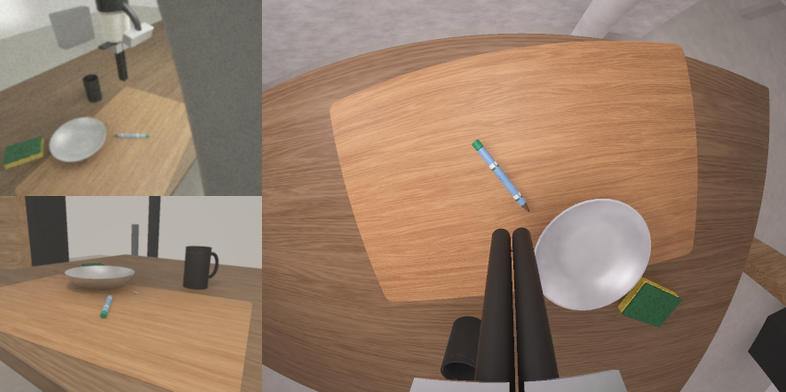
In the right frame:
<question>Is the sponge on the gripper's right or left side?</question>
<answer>right</answer>
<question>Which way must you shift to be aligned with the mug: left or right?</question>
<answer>left</answer>
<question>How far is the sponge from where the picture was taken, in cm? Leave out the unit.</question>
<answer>39.3</answer>
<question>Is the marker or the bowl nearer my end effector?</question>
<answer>marker</answer>
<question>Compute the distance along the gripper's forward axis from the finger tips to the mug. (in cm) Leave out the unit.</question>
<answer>16.1</answer>
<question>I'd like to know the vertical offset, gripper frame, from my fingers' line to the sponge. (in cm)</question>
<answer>down 22.9</answer>
